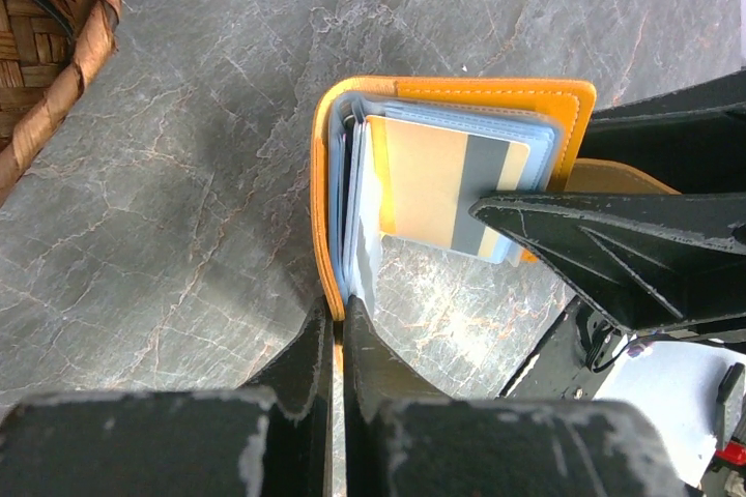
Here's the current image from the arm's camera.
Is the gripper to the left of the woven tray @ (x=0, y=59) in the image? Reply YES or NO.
NO
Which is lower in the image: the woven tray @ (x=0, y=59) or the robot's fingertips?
the robot's fingertips
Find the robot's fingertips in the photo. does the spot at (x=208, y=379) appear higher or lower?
lower
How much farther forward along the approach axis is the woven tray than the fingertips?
49 millimetres
